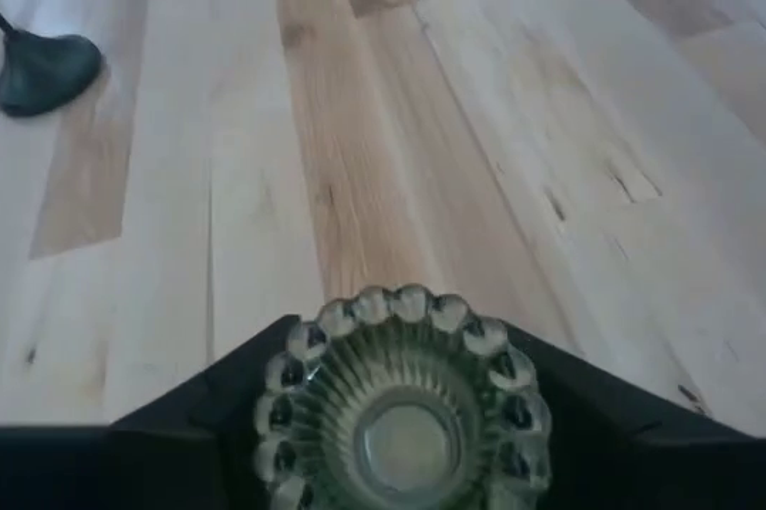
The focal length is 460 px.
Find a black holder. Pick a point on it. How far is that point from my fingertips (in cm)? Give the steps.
Where the fingertips would meet: pixel (394, 336), depth ≈ 10.9 cm
Black holder: pixel (50, 70), depth ≈ 27.3 cm
Ahead = object depth - fingertip depth = 27.3 - 10.9 = 16.4 cm
Right of the fingertips ≈ -18.9 cm
Down from the fingertips ≈ -13.0 cm
Distance = √(ahead² + right² + down²) = √(16.4² + (-18.9)² + (-13.0)²) = 28.2 cm
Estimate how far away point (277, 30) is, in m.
0.274
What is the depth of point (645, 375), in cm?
14.0
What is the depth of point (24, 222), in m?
0.228
